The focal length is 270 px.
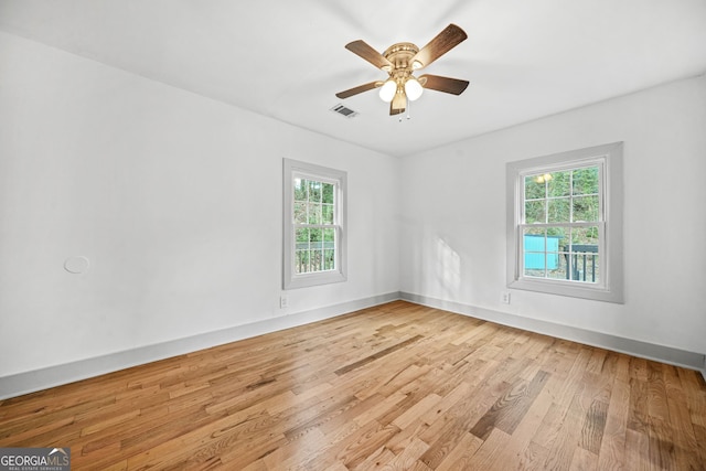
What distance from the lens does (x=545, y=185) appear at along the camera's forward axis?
3.31 meters

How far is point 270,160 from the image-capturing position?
3.26 m

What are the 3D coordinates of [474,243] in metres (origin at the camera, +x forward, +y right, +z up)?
(3.81, 1.73, -0.11)

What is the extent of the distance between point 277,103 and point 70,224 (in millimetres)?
2114

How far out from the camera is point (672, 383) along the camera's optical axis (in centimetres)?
212

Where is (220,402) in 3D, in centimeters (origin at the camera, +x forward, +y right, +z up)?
(188, -93, -117)

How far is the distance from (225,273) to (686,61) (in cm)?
454

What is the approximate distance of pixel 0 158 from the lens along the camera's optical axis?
1892 mm

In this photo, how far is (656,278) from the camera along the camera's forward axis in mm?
2539

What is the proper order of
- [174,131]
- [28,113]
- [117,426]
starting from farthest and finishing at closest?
1. [174,131]
2. [28,113]
3. [117,426]

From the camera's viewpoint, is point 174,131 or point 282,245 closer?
point 174,131

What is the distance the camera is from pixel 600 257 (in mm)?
2873

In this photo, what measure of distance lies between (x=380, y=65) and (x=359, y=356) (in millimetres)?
2475

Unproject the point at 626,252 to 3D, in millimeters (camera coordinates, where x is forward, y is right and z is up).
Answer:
(2701, 2749, -167)

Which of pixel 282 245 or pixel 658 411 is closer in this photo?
pixel 658 411

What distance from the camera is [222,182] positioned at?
289 centimetres

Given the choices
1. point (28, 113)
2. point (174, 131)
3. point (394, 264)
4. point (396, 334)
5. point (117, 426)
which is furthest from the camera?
point (394, 264)

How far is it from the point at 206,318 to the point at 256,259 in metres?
0.78

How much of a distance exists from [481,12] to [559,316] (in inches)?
123

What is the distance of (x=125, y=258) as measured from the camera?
2340mm

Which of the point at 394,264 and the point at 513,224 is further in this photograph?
the point at 394,264

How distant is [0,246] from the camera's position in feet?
6.16

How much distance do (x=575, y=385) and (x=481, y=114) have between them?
280 centimetres
